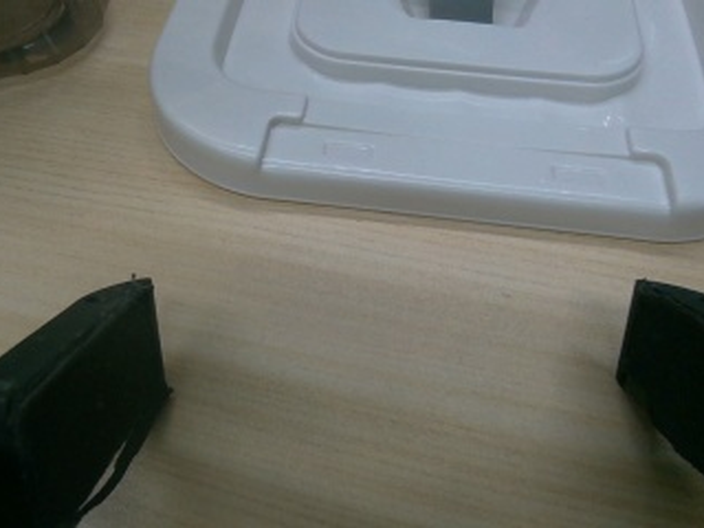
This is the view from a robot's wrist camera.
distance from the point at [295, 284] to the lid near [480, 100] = 6.8 cm
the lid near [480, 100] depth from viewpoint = 12.4 cm
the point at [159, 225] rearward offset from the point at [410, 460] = 2.5 cm
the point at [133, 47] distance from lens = 14.5 cm
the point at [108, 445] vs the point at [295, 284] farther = the point at [295, 284]
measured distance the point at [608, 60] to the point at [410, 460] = 11.1 cm
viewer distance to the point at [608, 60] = 12.4 cm
